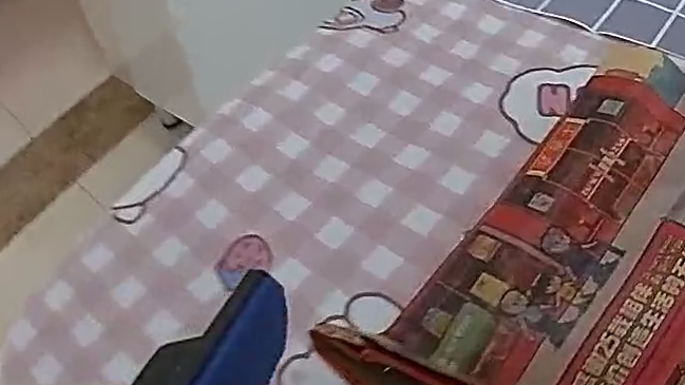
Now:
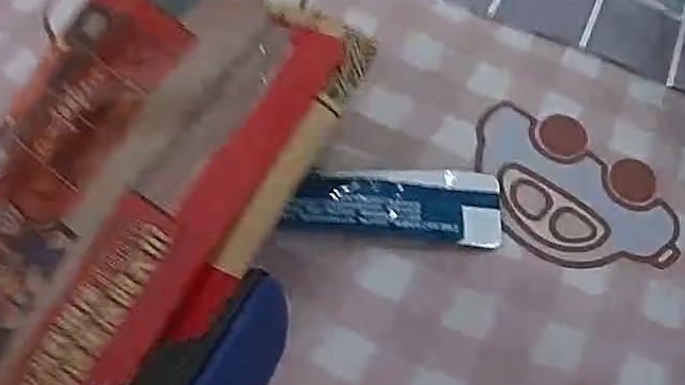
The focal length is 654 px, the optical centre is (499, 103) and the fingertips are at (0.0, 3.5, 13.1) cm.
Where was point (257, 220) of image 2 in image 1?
out of view
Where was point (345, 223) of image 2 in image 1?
out of view
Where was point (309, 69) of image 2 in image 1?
out of view
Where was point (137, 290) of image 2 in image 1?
out of view
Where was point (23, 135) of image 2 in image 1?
[564, 182]
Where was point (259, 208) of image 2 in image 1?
out of view
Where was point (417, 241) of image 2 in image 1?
out of view
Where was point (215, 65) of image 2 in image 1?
out of view
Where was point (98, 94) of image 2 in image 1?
[627, 154]
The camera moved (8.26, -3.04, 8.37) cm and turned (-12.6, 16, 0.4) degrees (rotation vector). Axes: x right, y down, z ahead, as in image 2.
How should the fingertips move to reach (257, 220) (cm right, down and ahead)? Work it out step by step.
Match in image 1: out of view, so can't triangulate
Depth ≈ 14.1 cm
Right of the camera ≈ -5.6 cm
Down from the camera ≈ 2.7 cm
Offset = (right, down, depth) − fingertips = (-5.6, 2.7, 14.1) − (0.0, 3.5, 13.1) = (-5.6, -0.8, 1.0) cm
Would closing now pinch that exact spot? no
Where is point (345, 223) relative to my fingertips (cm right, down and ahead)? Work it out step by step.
Match in image 1: out of view, so can't triangulate
Depth ≈ 16.4 cm
Right of the camera ≈ -4.0 cm
Down from the camera ≈ 3.1 cm
Offset = (right, down, depth) − fingertips = (-4.0, 3.1, 16.4) − (0.0, 3.5, 13.1) = (-4.0, -0.4, 3.3) cm
Would closing now pinch that exact spot? no
